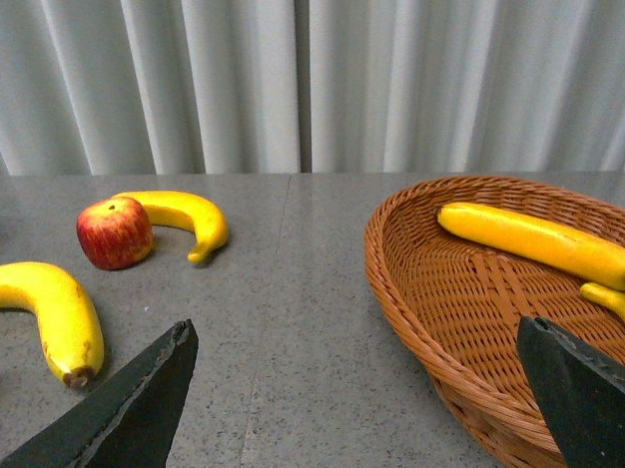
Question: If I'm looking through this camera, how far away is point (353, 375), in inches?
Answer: 11.0 in

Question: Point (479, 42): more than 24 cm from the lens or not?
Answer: yes

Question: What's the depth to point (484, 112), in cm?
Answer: 61.4 cm

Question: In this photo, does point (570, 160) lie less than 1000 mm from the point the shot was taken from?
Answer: yes

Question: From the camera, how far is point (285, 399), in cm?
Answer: 26.3 cm

